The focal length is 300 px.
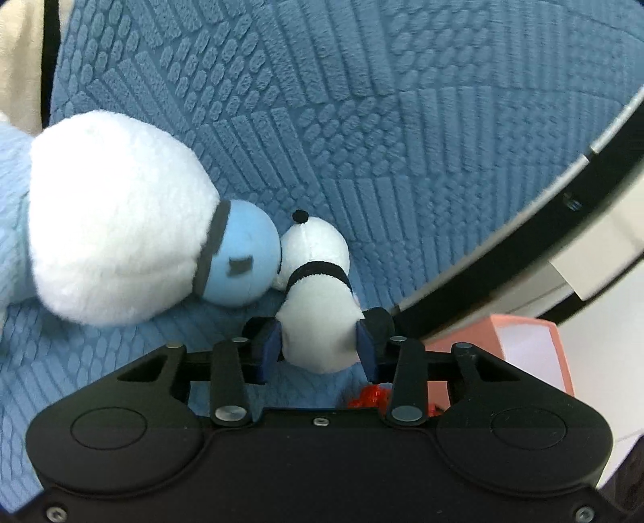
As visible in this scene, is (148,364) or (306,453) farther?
(148,364)

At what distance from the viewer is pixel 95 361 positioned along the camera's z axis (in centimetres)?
11.6

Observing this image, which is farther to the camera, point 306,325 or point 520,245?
point 520,245

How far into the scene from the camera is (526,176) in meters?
0.171

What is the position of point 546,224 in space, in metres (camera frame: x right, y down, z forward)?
(0.184, -0.028, 0.191)

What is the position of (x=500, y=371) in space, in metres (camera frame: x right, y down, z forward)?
(0.057, 0.035, 0.077)

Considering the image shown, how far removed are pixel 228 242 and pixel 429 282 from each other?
0.665 feet

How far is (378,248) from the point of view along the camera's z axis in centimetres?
24.0

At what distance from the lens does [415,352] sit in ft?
0.297

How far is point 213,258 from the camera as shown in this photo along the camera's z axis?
13.1 cm

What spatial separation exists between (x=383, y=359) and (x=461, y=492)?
63 mm

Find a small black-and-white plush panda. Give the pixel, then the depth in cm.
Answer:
(318, 290), 14.1 cm

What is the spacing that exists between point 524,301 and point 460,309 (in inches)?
13.36

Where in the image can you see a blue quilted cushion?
(362,121)

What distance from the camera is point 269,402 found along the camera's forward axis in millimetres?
165

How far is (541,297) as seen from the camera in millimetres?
441

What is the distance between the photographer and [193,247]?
12.5 centimetres

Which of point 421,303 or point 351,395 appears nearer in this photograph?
point 351,395

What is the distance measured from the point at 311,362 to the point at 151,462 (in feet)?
0.335
